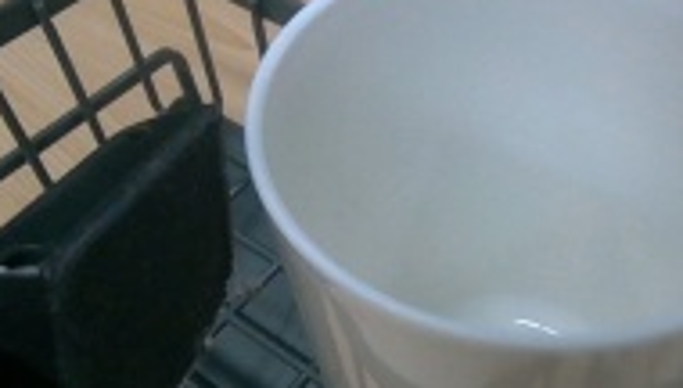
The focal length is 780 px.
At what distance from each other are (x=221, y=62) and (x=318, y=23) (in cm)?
23.4

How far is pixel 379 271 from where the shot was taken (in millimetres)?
153

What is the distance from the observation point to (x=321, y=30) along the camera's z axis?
11.8cm

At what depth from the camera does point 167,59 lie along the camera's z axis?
9.94 inches

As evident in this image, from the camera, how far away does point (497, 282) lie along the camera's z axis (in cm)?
16.9

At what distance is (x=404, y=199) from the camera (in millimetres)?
149

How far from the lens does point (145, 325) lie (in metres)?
0.078

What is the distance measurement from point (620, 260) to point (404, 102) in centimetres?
5.4

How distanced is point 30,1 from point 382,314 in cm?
15.9

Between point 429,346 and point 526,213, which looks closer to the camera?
point 429,346

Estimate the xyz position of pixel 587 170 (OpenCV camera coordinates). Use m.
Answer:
(0.047, -0.004, 0.144)

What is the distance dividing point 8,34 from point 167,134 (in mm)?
140

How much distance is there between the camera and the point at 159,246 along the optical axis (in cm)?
8.0

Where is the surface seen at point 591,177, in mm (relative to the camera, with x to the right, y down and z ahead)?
(48, -3, 145)

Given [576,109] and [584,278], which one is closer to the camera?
[576,109]

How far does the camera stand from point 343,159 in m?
0.132

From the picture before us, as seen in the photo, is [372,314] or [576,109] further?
[576,109]

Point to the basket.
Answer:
(12, 66)

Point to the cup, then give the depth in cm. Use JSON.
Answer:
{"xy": [533, 156], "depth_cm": 14.8}
